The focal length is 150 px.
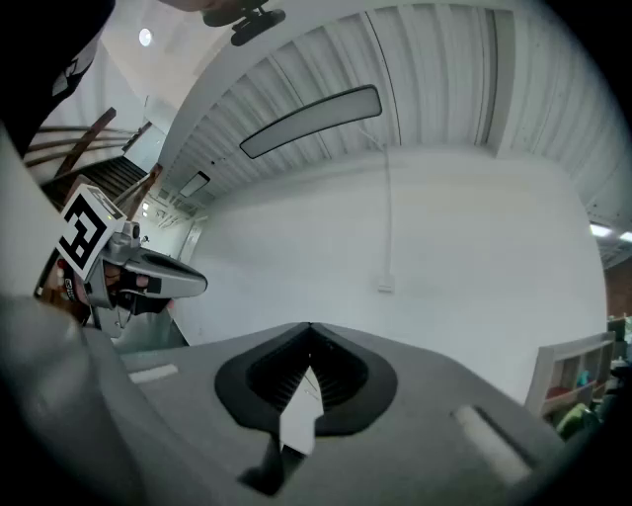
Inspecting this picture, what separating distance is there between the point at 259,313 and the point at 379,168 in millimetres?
1559

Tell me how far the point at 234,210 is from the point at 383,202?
1.947 m

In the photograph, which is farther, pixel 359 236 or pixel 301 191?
pixel 301 191

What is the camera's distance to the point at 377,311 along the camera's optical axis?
74.0 cm

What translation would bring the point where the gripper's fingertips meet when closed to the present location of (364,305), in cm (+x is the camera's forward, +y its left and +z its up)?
(67.8, -31.0, -26.5)

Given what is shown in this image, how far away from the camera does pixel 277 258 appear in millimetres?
1232

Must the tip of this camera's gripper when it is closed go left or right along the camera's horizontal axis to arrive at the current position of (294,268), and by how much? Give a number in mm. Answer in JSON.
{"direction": "left", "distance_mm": 121}

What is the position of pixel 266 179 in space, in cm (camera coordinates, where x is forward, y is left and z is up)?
(190.2, 63.2, 98.4)

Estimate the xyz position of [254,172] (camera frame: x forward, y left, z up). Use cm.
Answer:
(186.3, 80.2, 108.7)

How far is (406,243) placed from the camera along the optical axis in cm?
79.5

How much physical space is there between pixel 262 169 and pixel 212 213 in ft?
4.590

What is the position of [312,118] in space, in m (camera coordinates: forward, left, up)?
(0.792, -0.007, 0.876)

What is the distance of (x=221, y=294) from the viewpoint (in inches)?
56.66

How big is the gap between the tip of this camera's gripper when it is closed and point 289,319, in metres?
0.974

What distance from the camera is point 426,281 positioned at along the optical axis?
2.208 feet

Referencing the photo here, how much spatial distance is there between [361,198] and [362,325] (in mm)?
882

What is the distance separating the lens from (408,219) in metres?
0.836

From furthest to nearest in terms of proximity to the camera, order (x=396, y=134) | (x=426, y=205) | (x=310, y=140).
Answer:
(x=310, y=140) → (x=396, y=134) → (x=426, y=205)

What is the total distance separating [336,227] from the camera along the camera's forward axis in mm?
1072

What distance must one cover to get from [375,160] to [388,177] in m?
0.258

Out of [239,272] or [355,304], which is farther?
[239,272]

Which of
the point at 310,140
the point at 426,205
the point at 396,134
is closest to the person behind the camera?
the point at 426,205

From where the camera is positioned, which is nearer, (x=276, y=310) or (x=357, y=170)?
(x=276, y=310)

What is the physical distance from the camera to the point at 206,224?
237.3 centimetres

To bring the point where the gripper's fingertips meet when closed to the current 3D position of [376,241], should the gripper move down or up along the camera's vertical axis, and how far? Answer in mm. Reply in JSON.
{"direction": "up", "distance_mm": 106}

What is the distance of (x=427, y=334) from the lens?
1.887 feet

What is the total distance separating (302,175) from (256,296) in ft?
4.347
